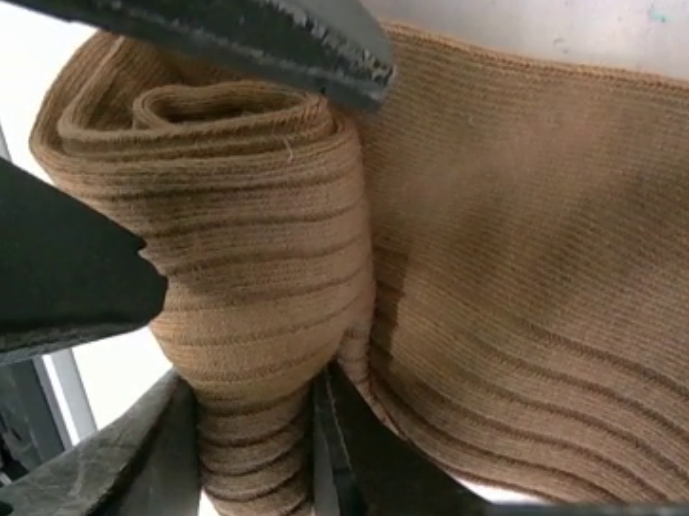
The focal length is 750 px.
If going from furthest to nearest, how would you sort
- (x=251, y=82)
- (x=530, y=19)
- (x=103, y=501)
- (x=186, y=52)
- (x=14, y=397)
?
1. (x=14, y=397)
2. (x=251, y=82)
3. (x=530, y=19)
4. (x=103, y=501)
5. (x=186, y=52)

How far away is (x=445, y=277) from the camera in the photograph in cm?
12.6

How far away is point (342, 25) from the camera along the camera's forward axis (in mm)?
66

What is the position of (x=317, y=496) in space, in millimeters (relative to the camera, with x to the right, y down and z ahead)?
(-5, 42, 129)

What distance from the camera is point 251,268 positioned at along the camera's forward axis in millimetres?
116

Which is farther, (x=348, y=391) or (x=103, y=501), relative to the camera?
(x=348, y=391)

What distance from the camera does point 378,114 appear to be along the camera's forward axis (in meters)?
0.116

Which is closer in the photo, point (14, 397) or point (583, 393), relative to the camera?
point (583, 393)

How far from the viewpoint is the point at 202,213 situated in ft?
0.370

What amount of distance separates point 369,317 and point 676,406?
0.171ft

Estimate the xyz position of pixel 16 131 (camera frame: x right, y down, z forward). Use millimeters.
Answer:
(-87, -34, 193)

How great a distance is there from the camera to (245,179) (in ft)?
0.363

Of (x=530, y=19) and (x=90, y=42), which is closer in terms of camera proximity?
(x=530, y=19)

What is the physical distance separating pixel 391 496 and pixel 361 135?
6.0cm

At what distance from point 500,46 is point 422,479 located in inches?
2.31

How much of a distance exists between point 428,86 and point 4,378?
217mm

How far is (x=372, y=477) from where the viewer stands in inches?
3.46

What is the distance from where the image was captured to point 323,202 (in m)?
0.116

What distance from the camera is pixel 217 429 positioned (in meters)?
0.129

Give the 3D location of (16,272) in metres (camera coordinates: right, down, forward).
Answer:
(-0.039, 0.002, 0.086)

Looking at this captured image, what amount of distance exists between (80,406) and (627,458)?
196 millimetres

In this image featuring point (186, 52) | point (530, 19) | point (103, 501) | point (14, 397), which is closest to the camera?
point (186, 52)

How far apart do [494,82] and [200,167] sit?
4.3 centimetres
